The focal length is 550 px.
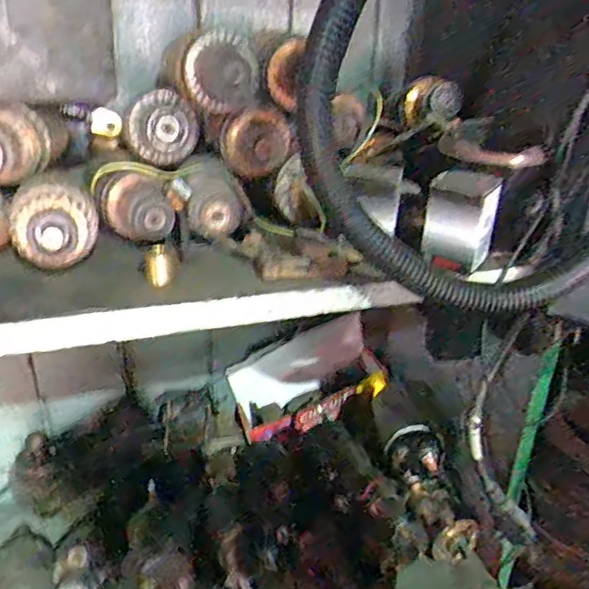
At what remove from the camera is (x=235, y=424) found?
0.64 metres

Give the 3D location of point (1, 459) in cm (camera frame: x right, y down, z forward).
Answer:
(-31.2, 17.6, 58.2)

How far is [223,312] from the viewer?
1.007 ft

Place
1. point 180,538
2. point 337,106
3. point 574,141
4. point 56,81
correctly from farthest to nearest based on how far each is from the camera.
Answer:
1. point 180,538
2. point 337,106
3. point 56,81
4. point 574,141

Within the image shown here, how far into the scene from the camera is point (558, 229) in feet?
1.20

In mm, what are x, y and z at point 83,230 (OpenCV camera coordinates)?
(-123, -37, 319)

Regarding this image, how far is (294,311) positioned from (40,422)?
39.2cm

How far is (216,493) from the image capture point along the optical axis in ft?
1.71

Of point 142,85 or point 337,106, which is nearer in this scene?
point 337,106

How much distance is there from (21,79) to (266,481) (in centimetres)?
39.0

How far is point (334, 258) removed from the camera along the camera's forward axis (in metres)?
0.34

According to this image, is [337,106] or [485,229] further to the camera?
[337,106]

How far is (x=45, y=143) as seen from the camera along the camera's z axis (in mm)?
363

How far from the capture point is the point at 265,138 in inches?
14.38

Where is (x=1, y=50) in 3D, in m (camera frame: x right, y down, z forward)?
(-0.179, -0.149, 0.334)

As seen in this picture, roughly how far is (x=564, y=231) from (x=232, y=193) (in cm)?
22.3

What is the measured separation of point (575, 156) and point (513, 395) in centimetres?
20.1

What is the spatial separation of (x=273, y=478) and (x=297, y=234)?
0.27m

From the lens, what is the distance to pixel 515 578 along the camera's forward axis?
0.52 metres

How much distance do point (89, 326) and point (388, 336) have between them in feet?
1.45

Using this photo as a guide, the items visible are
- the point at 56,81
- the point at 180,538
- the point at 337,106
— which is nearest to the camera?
the point at 56,81

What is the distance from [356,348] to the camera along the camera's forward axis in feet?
2.33
